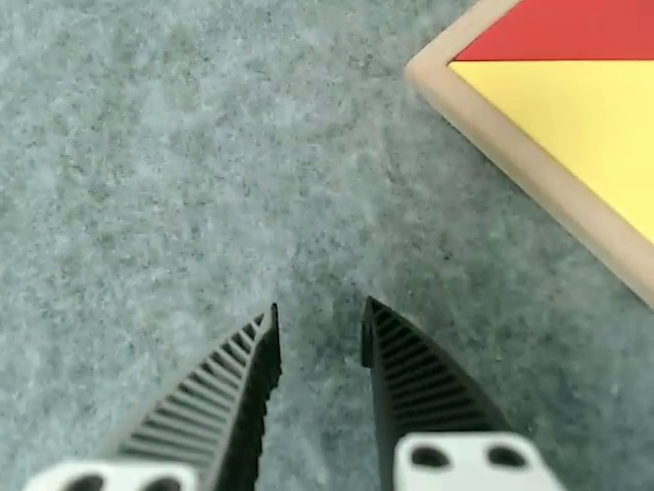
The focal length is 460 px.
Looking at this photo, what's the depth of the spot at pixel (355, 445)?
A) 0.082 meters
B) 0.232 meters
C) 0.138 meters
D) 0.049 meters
C) 0.138 meters
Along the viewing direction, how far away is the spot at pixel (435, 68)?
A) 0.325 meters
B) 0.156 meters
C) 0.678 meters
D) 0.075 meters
B) 0.156 meters
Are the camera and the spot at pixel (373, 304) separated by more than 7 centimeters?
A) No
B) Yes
B) Yes
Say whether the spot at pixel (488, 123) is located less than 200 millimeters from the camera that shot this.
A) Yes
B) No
A) Yes
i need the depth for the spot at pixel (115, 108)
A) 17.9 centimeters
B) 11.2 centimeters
A) 17.9 centimeters
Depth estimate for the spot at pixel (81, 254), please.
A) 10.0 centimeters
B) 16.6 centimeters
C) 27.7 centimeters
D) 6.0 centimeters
B) 16.6 centimeters
